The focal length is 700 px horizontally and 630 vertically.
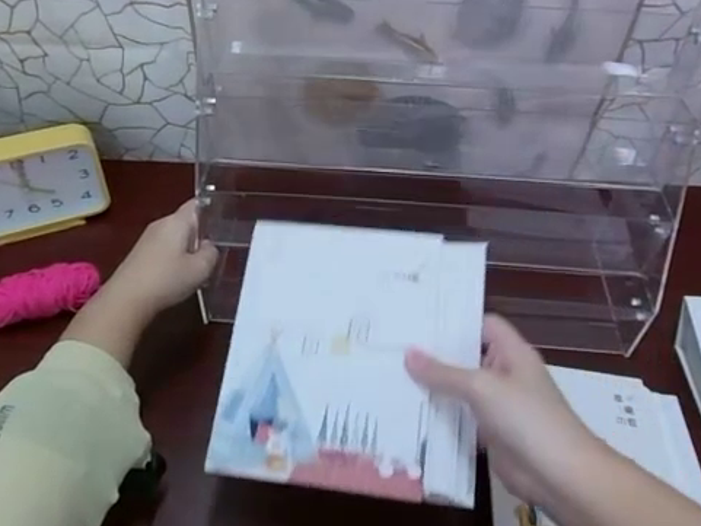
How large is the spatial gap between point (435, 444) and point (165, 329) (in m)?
0.28

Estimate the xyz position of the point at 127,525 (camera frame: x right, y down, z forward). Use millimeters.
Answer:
(-153, 196, 508)

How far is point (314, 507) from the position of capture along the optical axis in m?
0.53

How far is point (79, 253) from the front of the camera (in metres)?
0.68

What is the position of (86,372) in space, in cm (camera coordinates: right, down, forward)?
(-16.1, 7.3, 43.6)

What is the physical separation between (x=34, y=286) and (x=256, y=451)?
11.00 inches

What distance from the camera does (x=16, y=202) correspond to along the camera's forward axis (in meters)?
0.67

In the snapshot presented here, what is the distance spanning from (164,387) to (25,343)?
144 millimetres

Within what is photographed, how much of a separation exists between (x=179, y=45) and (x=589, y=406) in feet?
1.60

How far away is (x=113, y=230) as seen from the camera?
70.0 centimetres

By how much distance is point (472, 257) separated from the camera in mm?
471

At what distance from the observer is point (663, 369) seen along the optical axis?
0.61 meters

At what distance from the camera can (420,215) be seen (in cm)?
70.9

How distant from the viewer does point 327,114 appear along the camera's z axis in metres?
0.70

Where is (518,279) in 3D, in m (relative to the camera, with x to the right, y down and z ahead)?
(0.160, 0.015, 0.691)

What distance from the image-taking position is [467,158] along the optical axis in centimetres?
74.0
